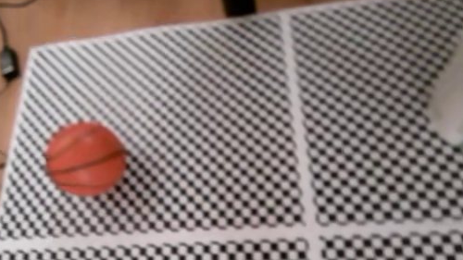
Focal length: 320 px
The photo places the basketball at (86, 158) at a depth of 23.2 centimetres.
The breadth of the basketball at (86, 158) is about 5.5 centimetres.
